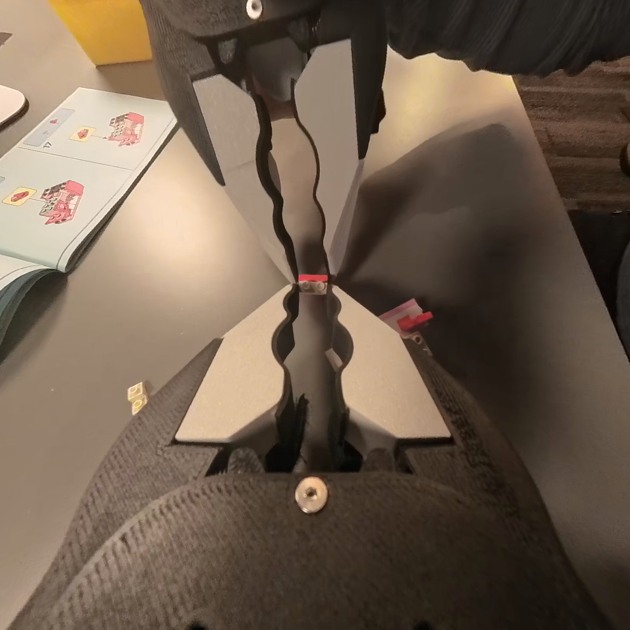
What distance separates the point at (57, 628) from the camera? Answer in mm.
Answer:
37 mm
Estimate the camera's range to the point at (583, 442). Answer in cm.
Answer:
14.2 cm
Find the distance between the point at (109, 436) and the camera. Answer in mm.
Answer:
142 mm
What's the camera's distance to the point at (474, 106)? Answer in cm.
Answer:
26.1 cm
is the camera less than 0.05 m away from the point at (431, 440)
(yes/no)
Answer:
no
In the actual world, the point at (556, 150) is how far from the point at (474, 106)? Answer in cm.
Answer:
143.9 cm
